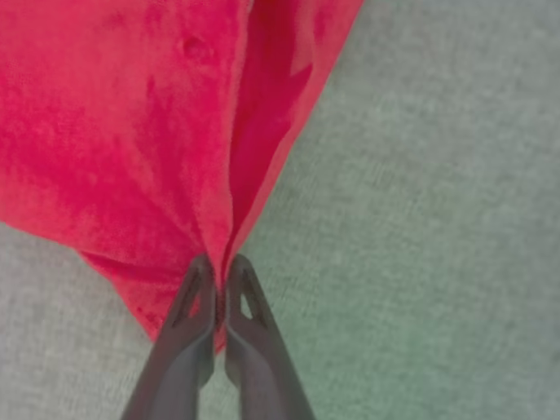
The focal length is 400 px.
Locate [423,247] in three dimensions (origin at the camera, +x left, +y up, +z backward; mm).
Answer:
(-40, -11, -121)

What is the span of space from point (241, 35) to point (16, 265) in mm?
93

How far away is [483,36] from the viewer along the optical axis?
0.12 metres

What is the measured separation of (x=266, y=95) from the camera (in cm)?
10.8

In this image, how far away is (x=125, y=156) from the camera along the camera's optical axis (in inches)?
4.17

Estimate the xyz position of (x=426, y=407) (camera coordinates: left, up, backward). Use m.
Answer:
(-0.044, -0.060, -0.127)

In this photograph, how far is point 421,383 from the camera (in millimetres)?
126

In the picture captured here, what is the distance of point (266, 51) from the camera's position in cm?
10.8

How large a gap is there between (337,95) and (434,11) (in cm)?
3.3

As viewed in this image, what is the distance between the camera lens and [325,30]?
109 millimetres

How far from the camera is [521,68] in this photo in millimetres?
121

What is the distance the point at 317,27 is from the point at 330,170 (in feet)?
0.12

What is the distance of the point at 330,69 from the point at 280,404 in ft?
0.28

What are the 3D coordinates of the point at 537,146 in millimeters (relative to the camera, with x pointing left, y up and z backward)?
(-70, 17, -123)

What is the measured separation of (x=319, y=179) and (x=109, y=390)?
0.09 m

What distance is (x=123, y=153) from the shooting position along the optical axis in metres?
0.11

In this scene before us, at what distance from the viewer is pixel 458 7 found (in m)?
0.12
